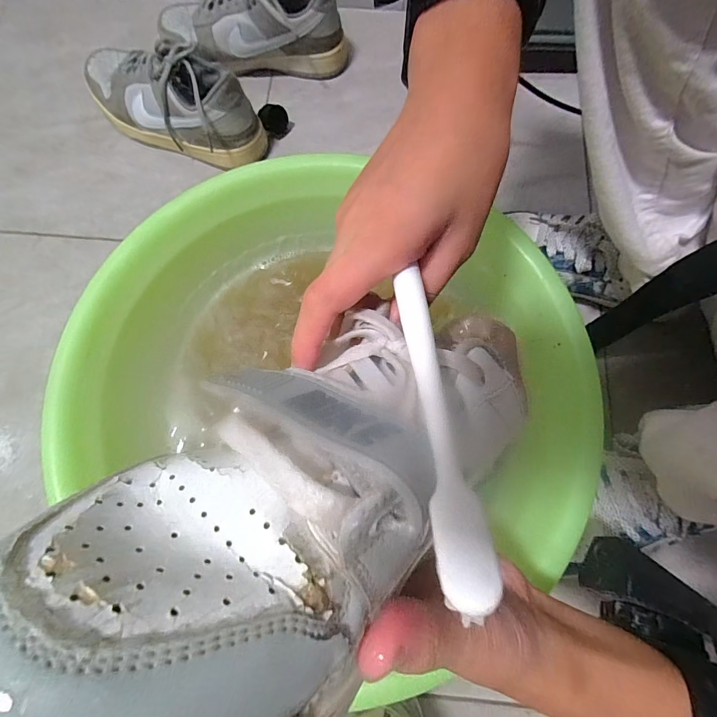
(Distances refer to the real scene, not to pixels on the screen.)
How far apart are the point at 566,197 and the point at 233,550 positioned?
1.654 feet

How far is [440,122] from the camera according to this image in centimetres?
14.0

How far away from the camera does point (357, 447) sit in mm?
90

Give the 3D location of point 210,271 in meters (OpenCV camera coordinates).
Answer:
(-0.131, -0.077, 0.325)

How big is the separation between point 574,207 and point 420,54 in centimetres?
36.8

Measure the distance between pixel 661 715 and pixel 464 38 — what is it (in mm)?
273

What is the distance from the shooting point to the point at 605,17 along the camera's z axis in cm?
17.4

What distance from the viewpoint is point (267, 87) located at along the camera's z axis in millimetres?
497

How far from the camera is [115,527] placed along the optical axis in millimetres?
82

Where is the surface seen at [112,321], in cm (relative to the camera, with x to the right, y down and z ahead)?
(-18.4, -2.8, 27.4)

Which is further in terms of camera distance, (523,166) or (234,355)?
(523,166)

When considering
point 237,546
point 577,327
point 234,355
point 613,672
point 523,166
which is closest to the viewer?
point 237,546

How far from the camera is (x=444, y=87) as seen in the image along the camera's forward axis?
0.457 ft

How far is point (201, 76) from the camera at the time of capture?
0.41 metres

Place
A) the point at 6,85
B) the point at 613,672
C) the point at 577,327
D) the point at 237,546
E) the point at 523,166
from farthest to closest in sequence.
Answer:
1. the point at 6,85
2. the point at 523,166
3. the point at 577,327
4. the point at 613,672
5. the point at 237,546

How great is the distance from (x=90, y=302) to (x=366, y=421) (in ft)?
0.85

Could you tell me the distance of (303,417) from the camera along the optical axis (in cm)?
10.1

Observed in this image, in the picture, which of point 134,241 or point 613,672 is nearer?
point 613,672

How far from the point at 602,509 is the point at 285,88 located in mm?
596

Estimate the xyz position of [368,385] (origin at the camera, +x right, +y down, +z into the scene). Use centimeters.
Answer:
(0.4, 1.0, 13.8)

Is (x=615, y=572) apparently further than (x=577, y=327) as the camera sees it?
No

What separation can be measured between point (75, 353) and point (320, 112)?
0.41 metres

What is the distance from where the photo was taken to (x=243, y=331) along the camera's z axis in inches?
13.47
